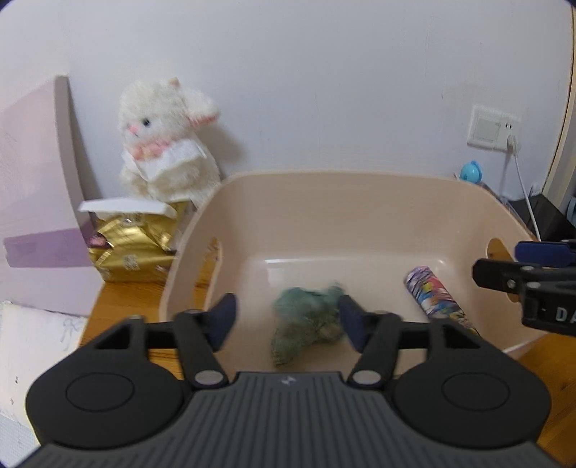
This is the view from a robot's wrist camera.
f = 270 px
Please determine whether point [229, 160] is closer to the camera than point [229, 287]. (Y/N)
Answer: N
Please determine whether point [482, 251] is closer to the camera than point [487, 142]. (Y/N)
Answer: Y
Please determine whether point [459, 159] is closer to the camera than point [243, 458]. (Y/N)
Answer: N
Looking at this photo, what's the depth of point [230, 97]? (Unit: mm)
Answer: 394
